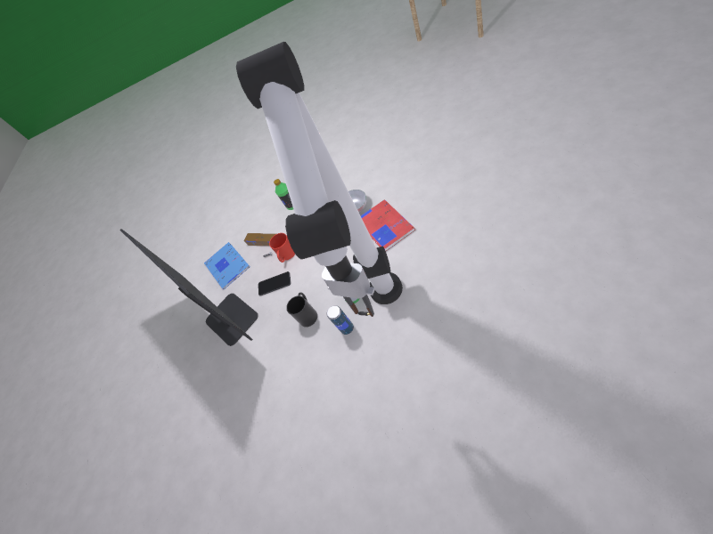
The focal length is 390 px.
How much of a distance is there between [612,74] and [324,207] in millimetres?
1645

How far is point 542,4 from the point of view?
6.949 feet

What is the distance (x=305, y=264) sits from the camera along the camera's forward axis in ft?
5.407

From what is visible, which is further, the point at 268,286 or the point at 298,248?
the point at 268,286

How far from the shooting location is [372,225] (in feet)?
5.314

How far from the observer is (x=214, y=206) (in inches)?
82.98

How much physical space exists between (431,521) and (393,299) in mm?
671

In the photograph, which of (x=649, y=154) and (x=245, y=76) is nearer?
(x=245, y=76)

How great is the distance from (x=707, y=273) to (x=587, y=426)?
57.6 centimetres

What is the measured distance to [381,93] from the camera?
217.3 cm

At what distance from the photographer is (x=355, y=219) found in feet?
3.569

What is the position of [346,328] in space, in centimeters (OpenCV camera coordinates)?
(-3.6, 21.8, 135.6)

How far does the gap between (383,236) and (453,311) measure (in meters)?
0.436

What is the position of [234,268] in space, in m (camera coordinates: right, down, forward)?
(-0.557, 0.006, 1.764)

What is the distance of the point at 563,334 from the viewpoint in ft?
3.762

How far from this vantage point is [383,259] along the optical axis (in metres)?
1.241

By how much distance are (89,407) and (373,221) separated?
142.5 centimetres

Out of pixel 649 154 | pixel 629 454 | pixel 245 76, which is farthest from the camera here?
pixel 649 154

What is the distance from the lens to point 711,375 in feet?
3.199

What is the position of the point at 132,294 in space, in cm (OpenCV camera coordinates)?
(-112.2, 13.6, 193.1)

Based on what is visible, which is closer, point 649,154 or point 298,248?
point 298,248

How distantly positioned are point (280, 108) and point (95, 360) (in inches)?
64.10

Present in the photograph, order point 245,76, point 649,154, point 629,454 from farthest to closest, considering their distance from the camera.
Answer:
point 649,154 → point 629,454 → point 245,76
